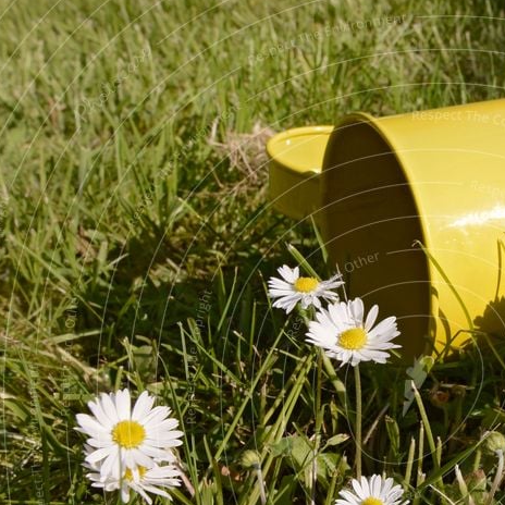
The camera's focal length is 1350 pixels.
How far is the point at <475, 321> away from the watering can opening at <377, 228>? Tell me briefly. Just about 6.7 centimeters.
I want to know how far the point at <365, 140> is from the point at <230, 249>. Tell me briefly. Roughly 5.8 centimeters in a straight line.
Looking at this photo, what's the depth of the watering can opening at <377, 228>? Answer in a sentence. The depth is 41.0 centimeters.
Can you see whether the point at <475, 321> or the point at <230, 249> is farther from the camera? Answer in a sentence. It would be the point at <230, 249>.
